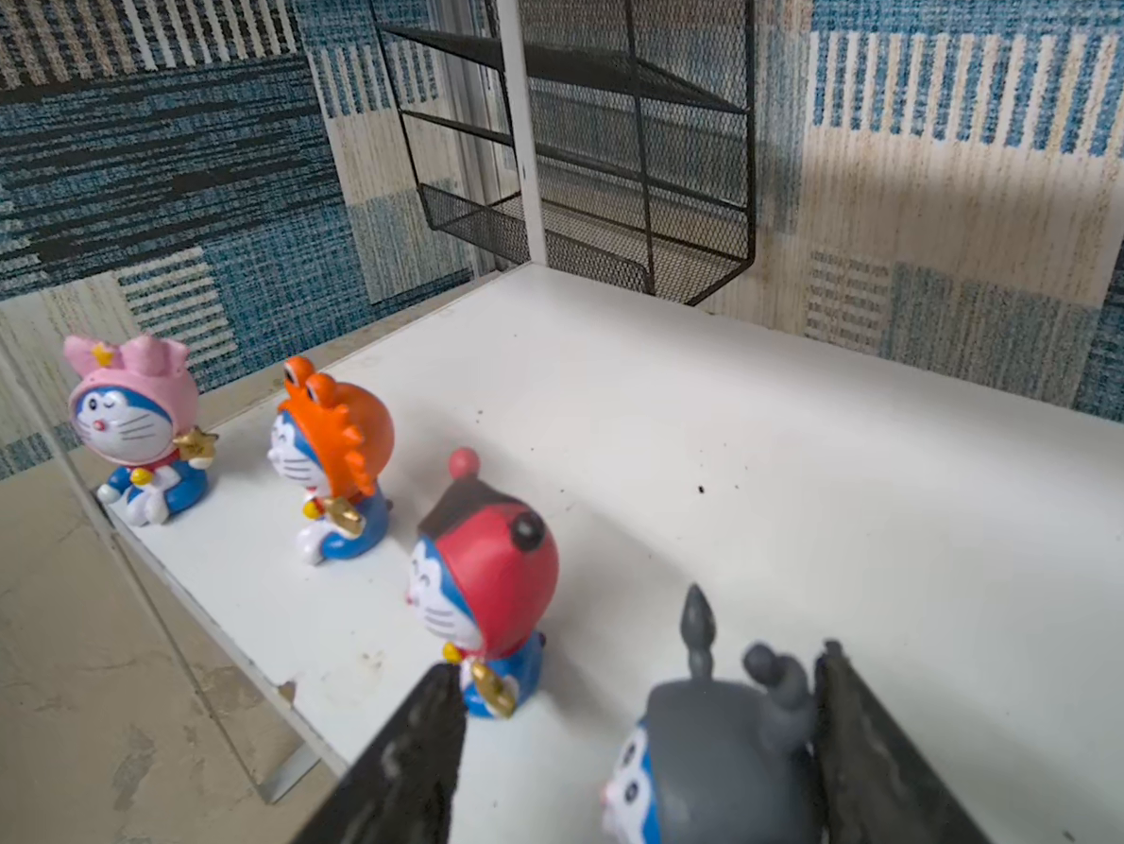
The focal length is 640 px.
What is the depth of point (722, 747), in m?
0.081
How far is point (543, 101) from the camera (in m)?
0.659
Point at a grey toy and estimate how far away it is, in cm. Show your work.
Location: (710, 795)
Edges: (635, 730), (821, 809)
Apparent span = sqrt((821 - 635)^2 + (809 - 730)^2) = 202 px
Actual span: about 2.5 cm
Distance from the camera = focal length * actual span / apparent span = 640 * 2.5 / 202 = 7.9 cm
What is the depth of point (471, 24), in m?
0.684
